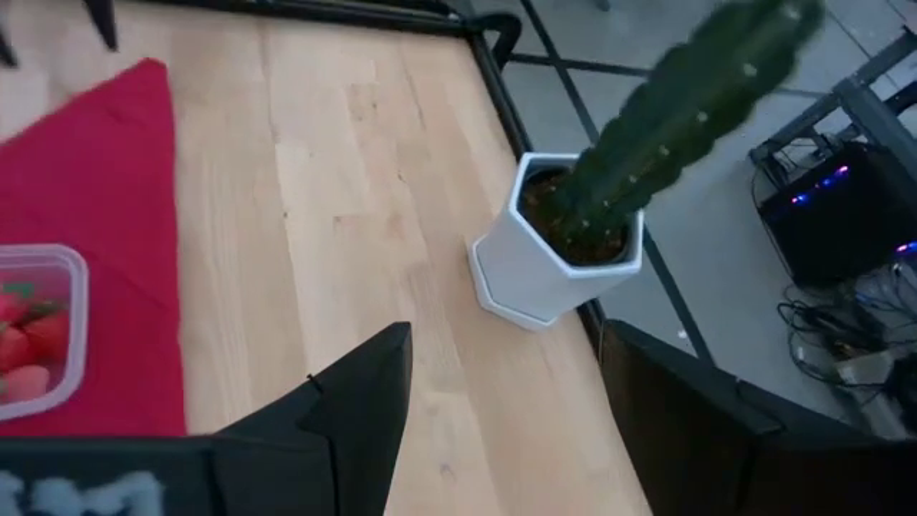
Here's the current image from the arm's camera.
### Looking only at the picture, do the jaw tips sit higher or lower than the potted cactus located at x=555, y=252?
Lower.

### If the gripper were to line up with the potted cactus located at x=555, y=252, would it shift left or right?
Right.

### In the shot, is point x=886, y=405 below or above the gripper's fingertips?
Below.

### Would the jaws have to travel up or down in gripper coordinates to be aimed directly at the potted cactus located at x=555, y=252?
Down.

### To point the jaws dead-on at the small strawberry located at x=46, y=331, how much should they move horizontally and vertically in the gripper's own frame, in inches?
12.0 in left / 4.2 in down.

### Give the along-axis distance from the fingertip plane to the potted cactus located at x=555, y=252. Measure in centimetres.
About 26.7 cm.

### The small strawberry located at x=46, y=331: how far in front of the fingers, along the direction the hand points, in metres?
About 0.191 m.

